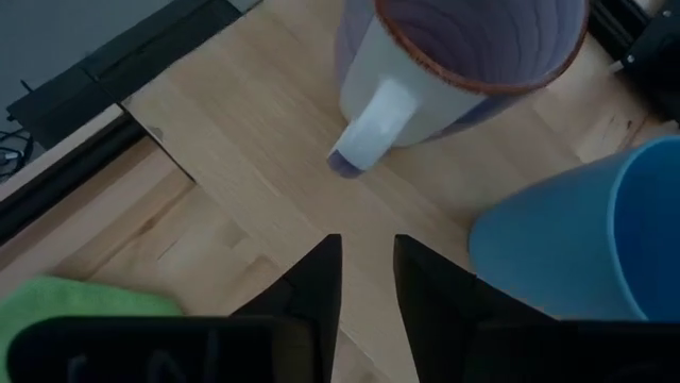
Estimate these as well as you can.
Q: Which side of the green cloth at <50, 297> would you tap to send it away from the middle of the picture, left or right? Format: JSON
A: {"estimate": "right"}
Q: A puck slides from the blue cup at <575, 244> horizontally toward the right border of the image. Will it go over the image's central vertical line? Format: JSON
A: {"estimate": "no"}
Q: If I slice the image with a vertical cut through the gripper, which piece, right or left, would contain the blue cup at <575, 244>? Format: JSON
A: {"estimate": "right"}
